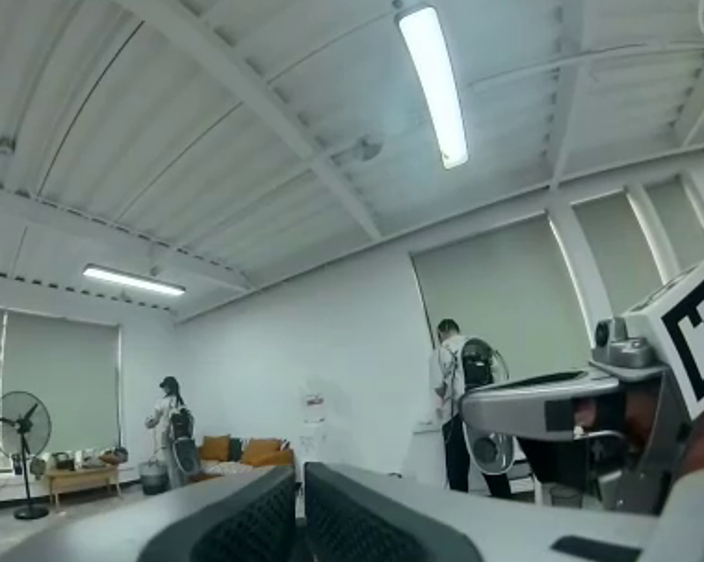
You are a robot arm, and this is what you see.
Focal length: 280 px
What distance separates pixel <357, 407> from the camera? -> The z-distance from the camera to pixel <357, 407> is 284.8 centimetres.
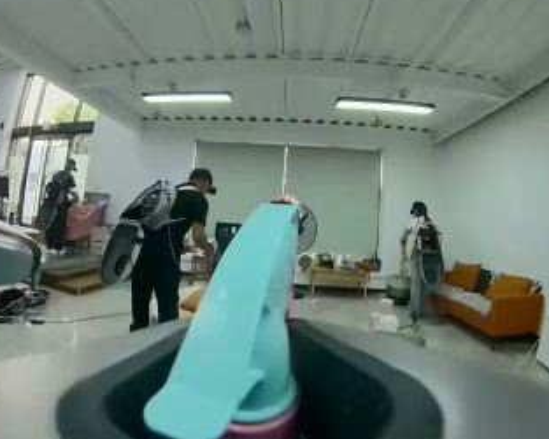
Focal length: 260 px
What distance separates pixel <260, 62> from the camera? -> The z-distance from the camera to pixel <260, 62> is 254.2 centimetres.
